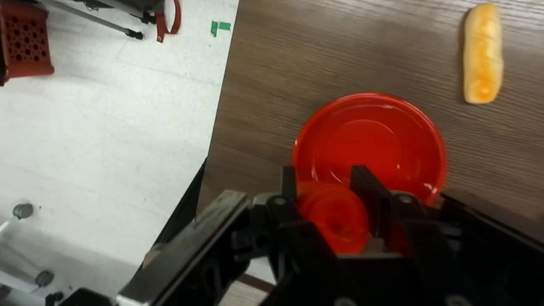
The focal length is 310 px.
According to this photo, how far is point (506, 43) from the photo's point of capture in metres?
0.325

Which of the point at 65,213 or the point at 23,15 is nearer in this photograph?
the point at 23,15

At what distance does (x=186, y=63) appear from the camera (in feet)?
3.767

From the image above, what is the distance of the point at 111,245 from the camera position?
1.451m

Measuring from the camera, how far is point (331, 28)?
36.3 cm

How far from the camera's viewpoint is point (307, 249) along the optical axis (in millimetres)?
91

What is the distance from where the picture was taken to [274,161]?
1.382ft

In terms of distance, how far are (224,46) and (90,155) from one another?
77.1 cm

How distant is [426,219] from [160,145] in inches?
49.79

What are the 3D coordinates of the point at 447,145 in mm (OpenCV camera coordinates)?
(206, -9, 367)

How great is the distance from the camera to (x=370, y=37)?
35.5 cm

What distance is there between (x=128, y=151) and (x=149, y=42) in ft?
1.488

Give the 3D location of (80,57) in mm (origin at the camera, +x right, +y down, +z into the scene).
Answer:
(-763, -383, 1246)

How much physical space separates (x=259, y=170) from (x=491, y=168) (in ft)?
0.917

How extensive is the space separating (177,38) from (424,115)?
1.031m

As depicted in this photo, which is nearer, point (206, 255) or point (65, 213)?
point (206, 255)

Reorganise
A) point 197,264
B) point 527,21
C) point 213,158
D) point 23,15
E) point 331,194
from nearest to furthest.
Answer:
point 197,264 < point 331,194 < point 527,21 < point 213,158 < point 23,15

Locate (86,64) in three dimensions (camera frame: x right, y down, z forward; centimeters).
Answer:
(-74.3, -35.6, 124.8)

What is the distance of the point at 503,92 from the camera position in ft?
1.110

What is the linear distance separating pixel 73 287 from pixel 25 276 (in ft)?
0.980

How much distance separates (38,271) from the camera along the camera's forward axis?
1605 millimetres

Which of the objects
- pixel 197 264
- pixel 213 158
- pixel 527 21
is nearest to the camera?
pixel 197 264
